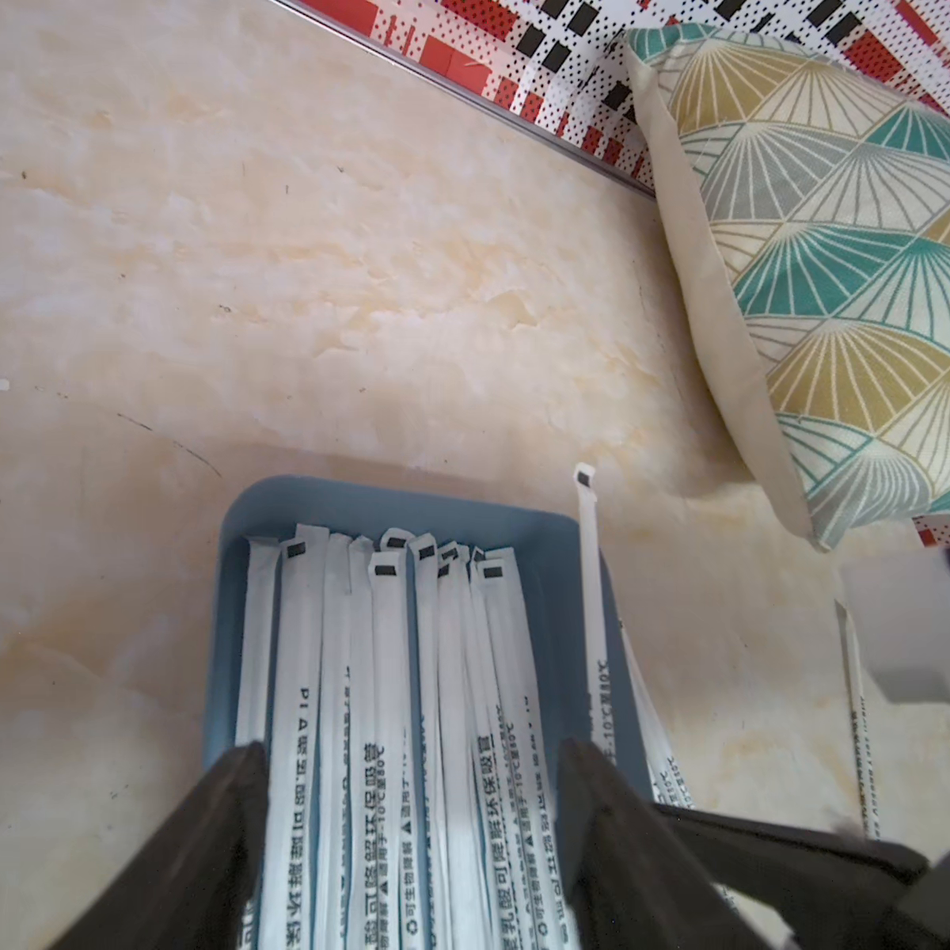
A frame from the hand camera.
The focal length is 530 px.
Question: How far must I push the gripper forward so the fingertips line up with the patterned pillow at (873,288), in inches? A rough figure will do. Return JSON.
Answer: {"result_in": 11}

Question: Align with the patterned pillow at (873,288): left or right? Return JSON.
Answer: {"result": "right"}

